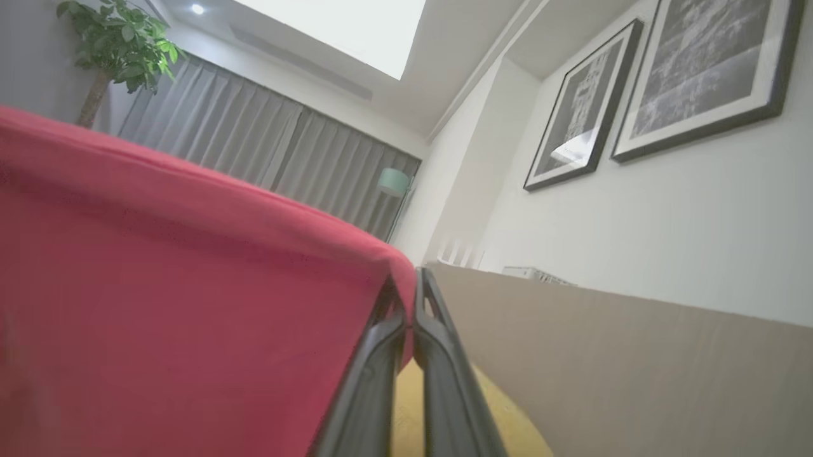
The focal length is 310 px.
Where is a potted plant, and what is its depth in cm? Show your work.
Location: (125, 48)
Opposite edges: (75, 64), (175, 46)
Span in pixels = √((175 - 75)² + (64 - 46)²) = 102 px
Real span ≈ 76.8 cm
Distance = focal length · real span / span in pixels = 310 · 76.8 / 102 = 233.4 cm
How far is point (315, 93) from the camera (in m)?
3.392
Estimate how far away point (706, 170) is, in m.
0.687
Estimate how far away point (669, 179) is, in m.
0.776
